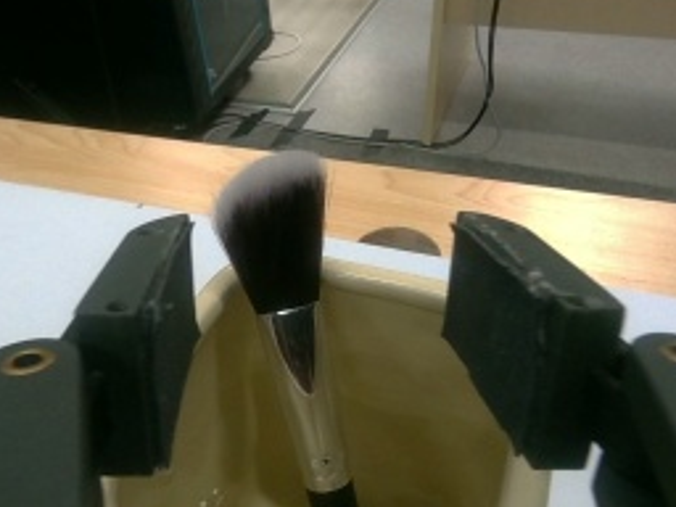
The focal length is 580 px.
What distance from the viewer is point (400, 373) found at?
0.511ft

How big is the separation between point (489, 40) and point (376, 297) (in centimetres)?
139.8

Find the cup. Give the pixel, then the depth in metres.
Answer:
[437, 437], 0.166 metres

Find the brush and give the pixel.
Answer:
(286,278)

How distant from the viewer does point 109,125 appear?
1444mm

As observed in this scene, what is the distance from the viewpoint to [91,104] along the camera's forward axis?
139.9 centimetres

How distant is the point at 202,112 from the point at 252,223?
150.3 cm

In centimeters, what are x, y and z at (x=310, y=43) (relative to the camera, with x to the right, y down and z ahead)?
(-10.8, -78.2, 217.1)

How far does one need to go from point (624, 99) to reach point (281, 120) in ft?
3.27

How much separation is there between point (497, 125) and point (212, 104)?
2.651 feet

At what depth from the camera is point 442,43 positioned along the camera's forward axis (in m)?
1.49

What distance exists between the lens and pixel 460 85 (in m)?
1.81

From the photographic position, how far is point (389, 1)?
2427mm

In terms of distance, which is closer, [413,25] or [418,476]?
[418,476]

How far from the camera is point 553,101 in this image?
1.76m

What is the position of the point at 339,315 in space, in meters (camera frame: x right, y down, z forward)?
(0.000, 0.016, 0.148)

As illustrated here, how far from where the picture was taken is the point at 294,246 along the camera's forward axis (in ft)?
0.43

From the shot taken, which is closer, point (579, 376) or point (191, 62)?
point (579, 376)

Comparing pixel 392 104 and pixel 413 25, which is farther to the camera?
pixel 413 25
